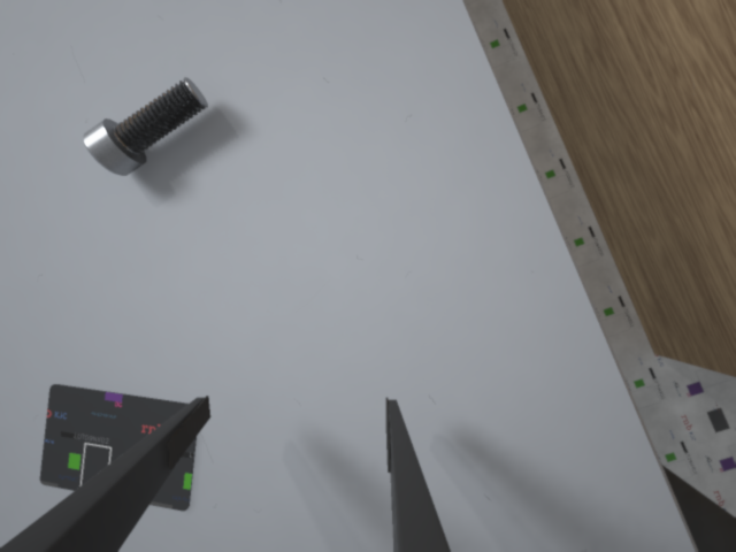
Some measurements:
Prompt: Which way should you move, and how far in each direction, so you point directly at the spot at pixel (x=498, y=273) in inches?
Response: right: 3.5 inches and up: 2.0 inches

Prompt: In the hand cam, gripper up or down to aim squarely at the bolt at (x=143, y=128)?
Response: up

Prompt: Sideways and up-down adjustment to point the claw at the card at (x=104, y=435) in inches?
Response: left: 4.3 inches and down: 1.5 inches

Prompt: How far do you have to raise or lower the gripper, in its own frame, to point straight at the spot at pixel (x=546, y=253) in inches?
Response: up: 2.4 inches

Prompt: How far left or right should I steer the arm to line up with the bolt at (x=143, y=128) in inches?
Response: left: 3.1 inches

Prompt: If I wanted my jaws lined up with the spot at pixel (x=464, y=297), how far would I slide sideways in inches?
Response: right: 2.9 inches

Prompt: How far does the hand have to reach forward to get level with the card at (x=104, y=435) in inches?
Response: 1.2 inches

